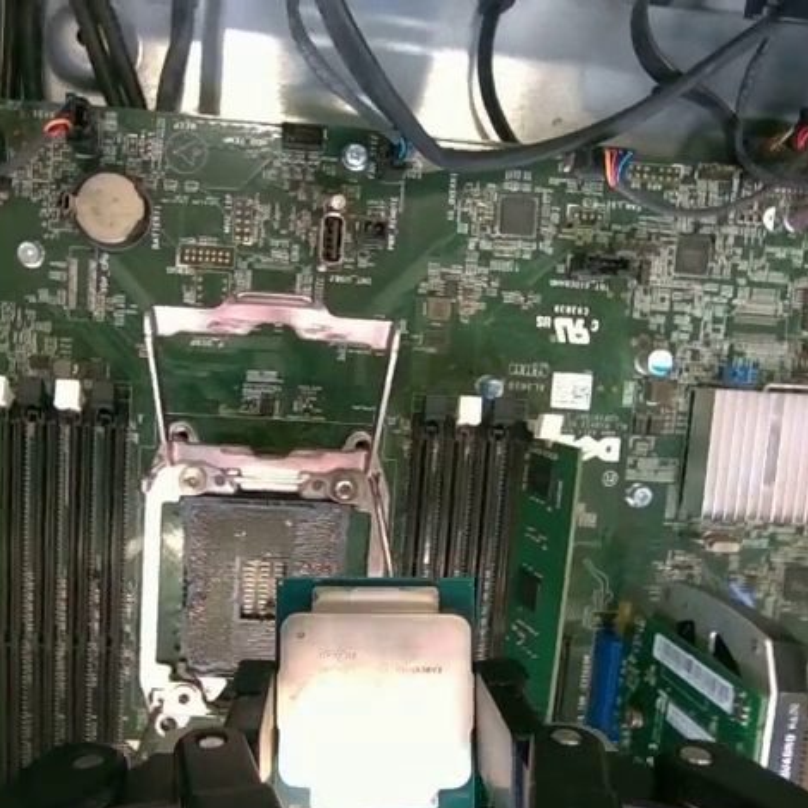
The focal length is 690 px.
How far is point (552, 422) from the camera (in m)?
0.20
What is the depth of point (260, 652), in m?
0.21
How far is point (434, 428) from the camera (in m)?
0.20
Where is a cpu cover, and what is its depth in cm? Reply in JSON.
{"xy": [262, 315], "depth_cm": 16.3}
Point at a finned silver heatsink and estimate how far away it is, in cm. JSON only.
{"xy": [765, 452], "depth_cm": 21.2}
